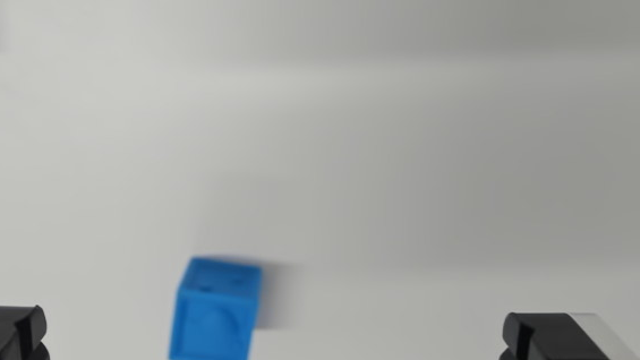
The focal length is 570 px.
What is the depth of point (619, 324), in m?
0.433
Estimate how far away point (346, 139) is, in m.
0.395
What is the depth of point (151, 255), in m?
0.420
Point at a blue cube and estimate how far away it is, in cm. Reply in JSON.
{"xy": [218, 296], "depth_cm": 37.4}
